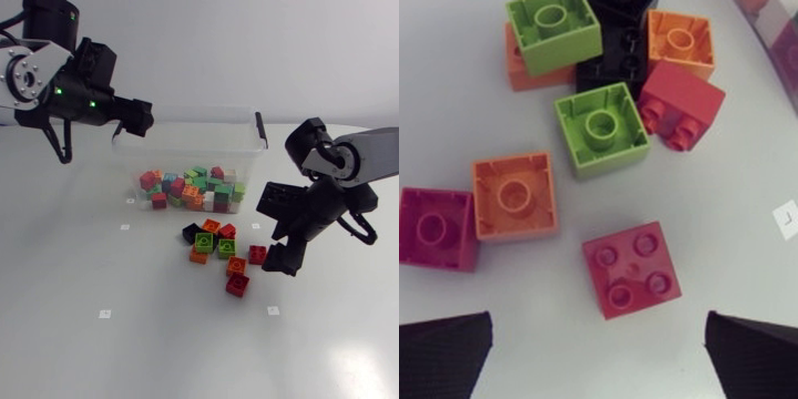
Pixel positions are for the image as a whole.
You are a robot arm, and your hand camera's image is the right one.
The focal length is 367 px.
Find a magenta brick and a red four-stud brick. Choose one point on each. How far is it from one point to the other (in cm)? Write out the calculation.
Magenta brick: at (435, 225), depth ≈ 14.0 cm
Red four-stud brick: at (631, 269), depth ≈ 14.0 cm
Offset in the image plane ≈ 8.2 cm
Depth offset = 14.0 - 14.0 = 0.0 cm
Straight-line distance = √(offset in the image plane² + depth offset²) = √(8.2² + 0.0²) = 8.2 cm
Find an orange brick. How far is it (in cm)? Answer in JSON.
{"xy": [514, 193], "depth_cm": 14.6}
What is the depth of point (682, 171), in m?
0.17
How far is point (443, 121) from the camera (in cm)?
16.4
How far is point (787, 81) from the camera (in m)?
0.17
